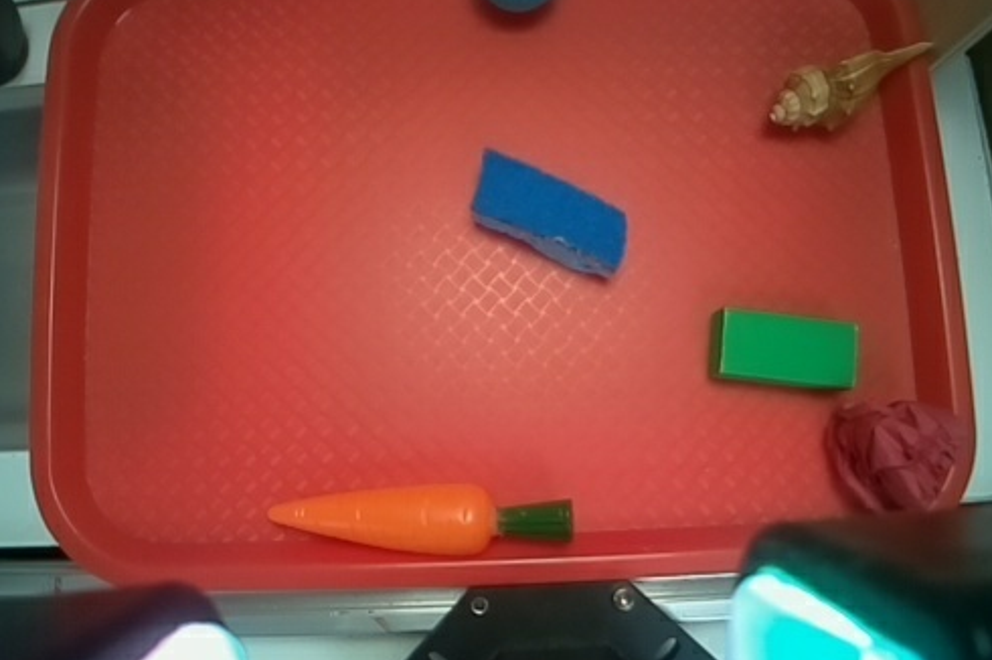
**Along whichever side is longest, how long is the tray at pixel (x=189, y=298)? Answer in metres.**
I'd put the tray at pixel (x=189, y=298) at 0.388 m.

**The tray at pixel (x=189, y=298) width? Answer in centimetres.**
About 24.7 cm across.

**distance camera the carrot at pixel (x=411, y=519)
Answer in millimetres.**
The depth is 260 mm.

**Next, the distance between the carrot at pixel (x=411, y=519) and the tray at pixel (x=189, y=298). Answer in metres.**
Just about 0.134 m.

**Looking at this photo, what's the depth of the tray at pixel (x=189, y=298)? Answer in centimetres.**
It's 28.0 cm away.

